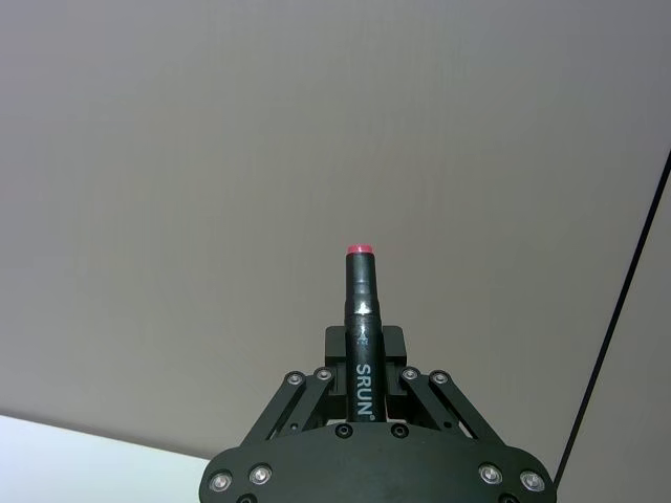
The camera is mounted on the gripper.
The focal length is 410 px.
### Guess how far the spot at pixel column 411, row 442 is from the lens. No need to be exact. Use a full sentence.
The distance between the lens and the spot at pixel column 411, row 442 is 114 millimeters.

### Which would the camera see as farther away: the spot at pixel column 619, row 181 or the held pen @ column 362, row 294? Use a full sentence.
Between the held pen @ column 362, row 294 and the spot at pixel column 619, row 181, the one that lies farther from the camera is the spot at pixel column 619, row 181.

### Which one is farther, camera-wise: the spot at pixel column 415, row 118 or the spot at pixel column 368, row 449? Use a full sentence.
Looking at the spot at pixel column 415, row 118 and the spot at pixel column 368, row 449, the one further back is the spot at pixel column 415, row 118.

